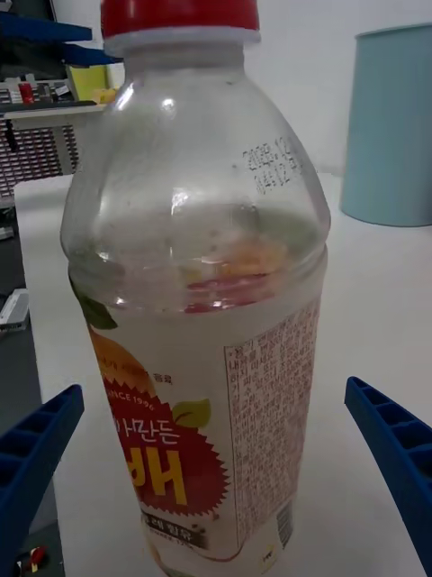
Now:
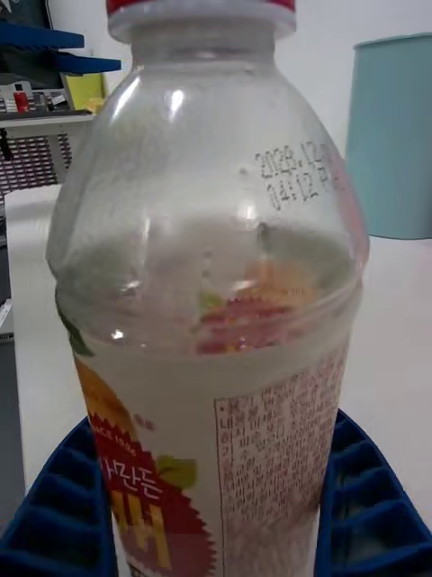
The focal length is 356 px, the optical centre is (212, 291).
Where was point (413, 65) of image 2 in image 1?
[412, 55]
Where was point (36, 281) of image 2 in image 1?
[48, 268]
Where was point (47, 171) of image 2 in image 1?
[51, 163]
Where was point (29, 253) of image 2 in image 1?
[39, 242]
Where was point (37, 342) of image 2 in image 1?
[51, 323]
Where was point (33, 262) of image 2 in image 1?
[44, 250]
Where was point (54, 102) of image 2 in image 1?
[58, 93]
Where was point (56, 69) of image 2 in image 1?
[60, 61]
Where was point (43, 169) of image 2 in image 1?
[48, 160]
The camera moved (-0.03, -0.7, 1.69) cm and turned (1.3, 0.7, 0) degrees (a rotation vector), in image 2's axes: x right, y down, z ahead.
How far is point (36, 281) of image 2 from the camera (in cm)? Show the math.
Match in image 1: (48, 268)
Lens distortion: small
Without the rotation = (48, 268) rotated by (-1.3, -0.7, 0) degrees = (43, 276)
Parallax in x = 43 - 36 = 7 px, too small to triangulate
Depth ≈ 39.5 cm
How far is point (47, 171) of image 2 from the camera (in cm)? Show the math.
Match in image 1: (51, 163)
Lens distortion: small
Without the rotation = (51, 163) rotated by (-1.3, -0.7, 0) degrees = (47, 171)
Parallax in x = 47 - 47 = 0 px, too small to triangulate
Depth ≈ 315.2 cm
